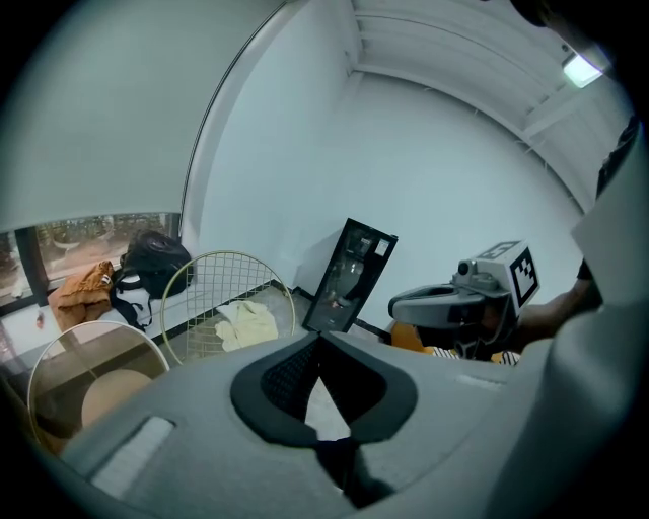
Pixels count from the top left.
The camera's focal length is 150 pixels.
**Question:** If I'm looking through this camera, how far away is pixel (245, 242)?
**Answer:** 43.5 in.

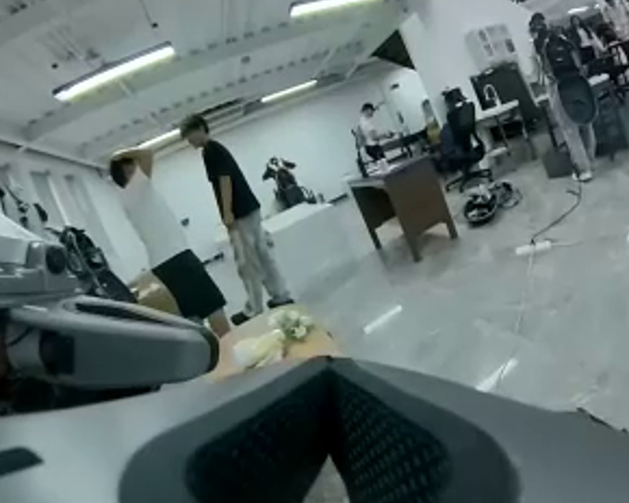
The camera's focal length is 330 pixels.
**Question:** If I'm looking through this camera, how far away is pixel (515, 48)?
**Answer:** 155.9 in.

